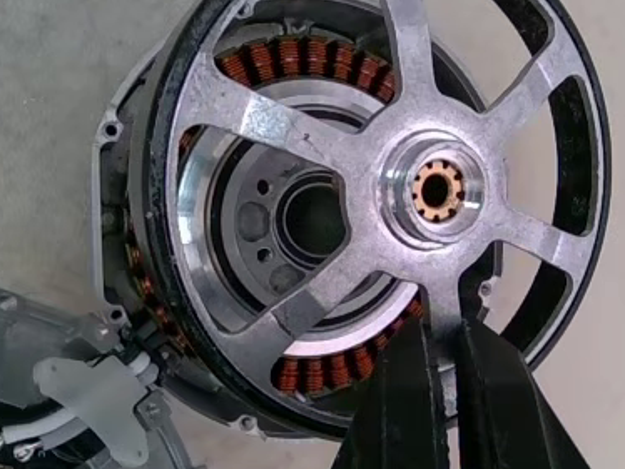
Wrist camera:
| the silver spoked rotor at (430, 194) vs point (12, 272) nearer | silver spoked rotor at (430, 194) |
| point (443, 139) range from camera (meters) | 0.09 |
| camera depth of point (492, 384) (meters) | 0.07 |
| camera range to point (231, 209) (meters) | 0.11 |
| point (166, 364) camera distance (meters) | 0.12 |
